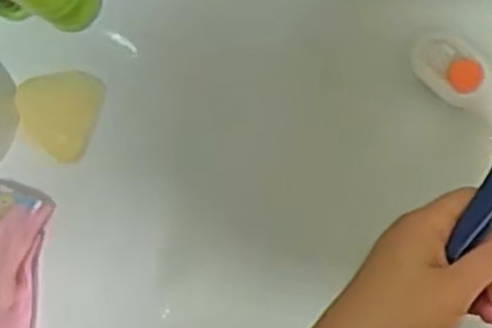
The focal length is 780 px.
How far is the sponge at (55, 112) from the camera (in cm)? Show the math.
Edges: (64, 71), (64, 164)
Physical size: about 6.5 cm
Size in the image = 164 - 71 = 93 px
Distance = focal length * physical size / size in the image = 780 * 6.5 / 93 = 54.5 cm
